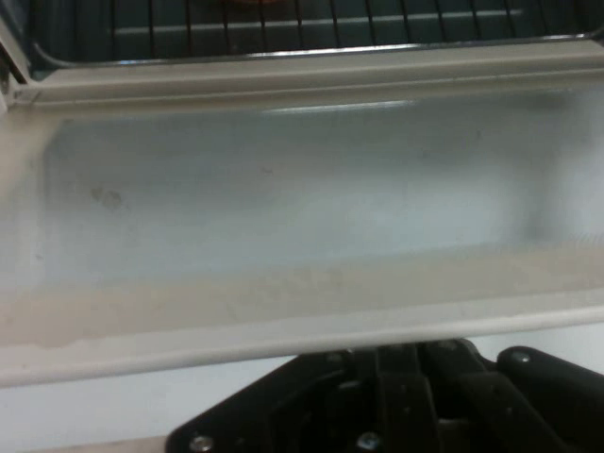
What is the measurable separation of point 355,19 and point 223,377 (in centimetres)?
25.4

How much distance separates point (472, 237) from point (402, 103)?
10.6 centimetres

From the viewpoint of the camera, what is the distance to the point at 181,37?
38.6 centimetres

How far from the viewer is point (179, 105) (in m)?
0.38

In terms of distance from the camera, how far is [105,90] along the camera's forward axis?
0.36 metres

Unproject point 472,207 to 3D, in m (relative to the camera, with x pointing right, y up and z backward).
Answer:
(0.112, 0.012, -0.380)

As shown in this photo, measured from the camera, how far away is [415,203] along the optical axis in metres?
0.38

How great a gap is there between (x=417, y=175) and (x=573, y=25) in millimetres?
146

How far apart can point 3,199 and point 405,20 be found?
290 millimetres

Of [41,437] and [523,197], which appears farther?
[523,197]

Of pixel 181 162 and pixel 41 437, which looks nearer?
pixel 41 437

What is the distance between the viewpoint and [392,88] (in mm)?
387

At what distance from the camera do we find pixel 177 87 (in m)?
0.36

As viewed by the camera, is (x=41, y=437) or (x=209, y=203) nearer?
(x=41, y=437)

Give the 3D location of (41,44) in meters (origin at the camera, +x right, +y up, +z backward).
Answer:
(-0.156, 0.109, -0.346)

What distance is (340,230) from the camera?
0.37 meters

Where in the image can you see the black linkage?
[396, 406]

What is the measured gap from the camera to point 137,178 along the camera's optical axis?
374mm
